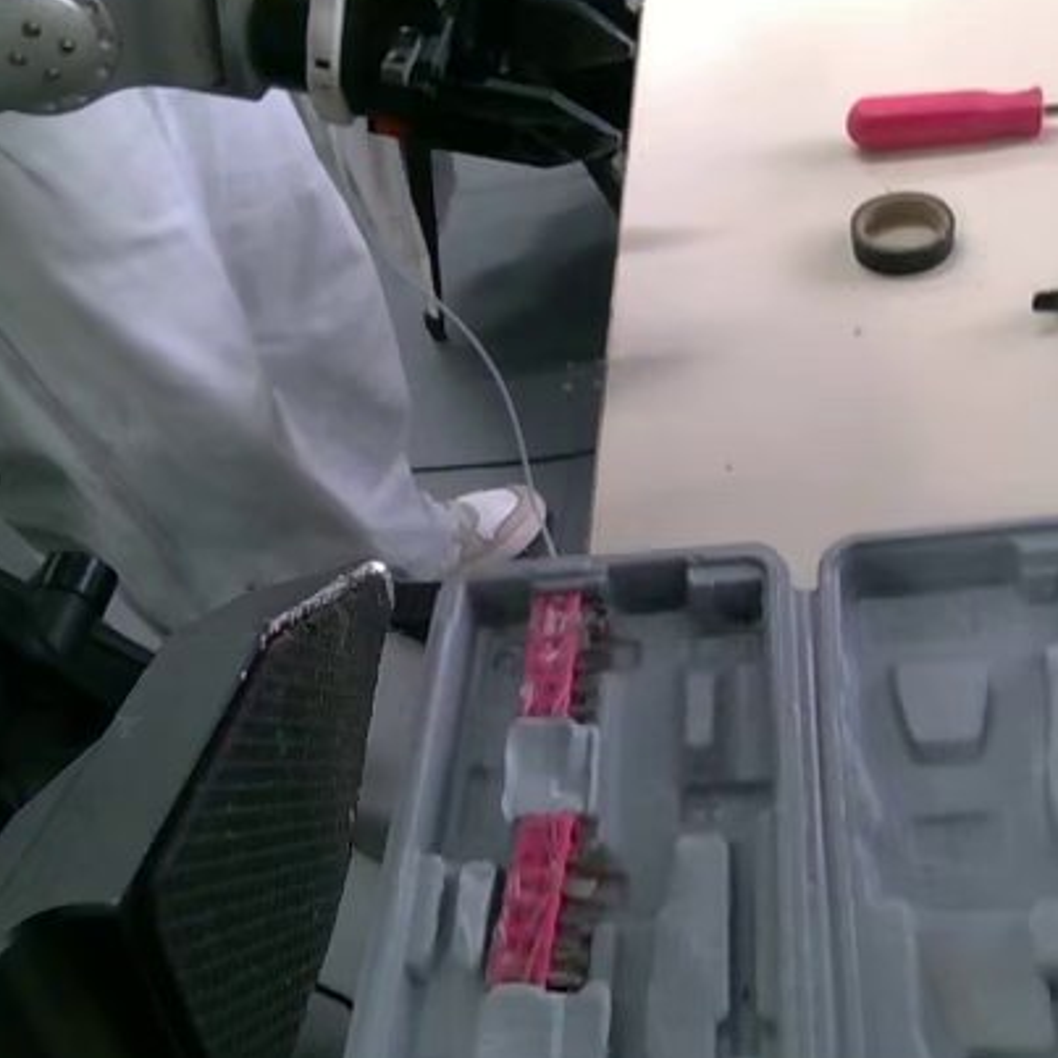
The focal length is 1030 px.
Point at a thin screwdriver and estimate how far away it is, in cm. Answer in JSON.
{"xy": [941, 119], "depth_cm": 46.9}
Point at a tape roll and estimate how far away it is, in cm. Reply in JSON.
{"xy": [904, 229], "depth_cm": 45.1}
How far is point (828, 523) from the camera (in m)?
0.36
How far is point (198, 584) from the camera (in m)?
0.85
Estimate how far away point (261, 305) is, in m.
0.84
